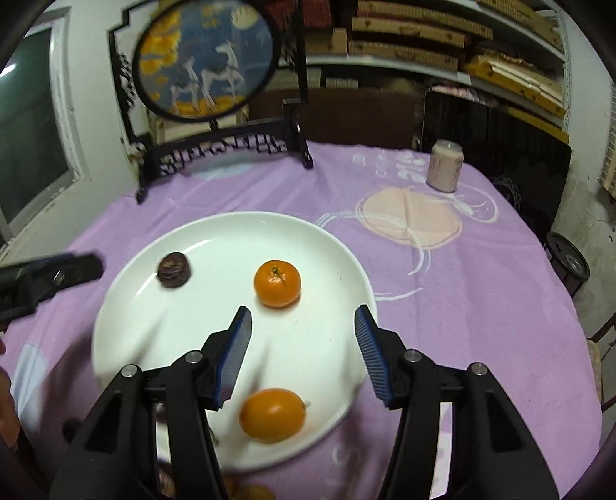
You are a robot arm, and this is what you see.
**what is distance of the surface at [400, 267] to the camera
Round it.**
approximately 24 cm

**Find which of the surface at [157, 76] and the surface at [171, 263] lies farther from the camera.**
the surface at [157, 76]

**Find the distance between the surface at [167, 220] and the camera. Round it.**
approximately 34 cm

**If I'm looking through this camera, how far away is the surface at [323, 226]? Round it.**
approximately 30 cm

**In three-dimensional space, how far apart are the surface at [171, 263] and the surface at [202, 269]? Round it.**
approximately 4 cm

**Give the depth of the surface at [194, 299] relative to the camera. Round it.**
approximately 21 cm

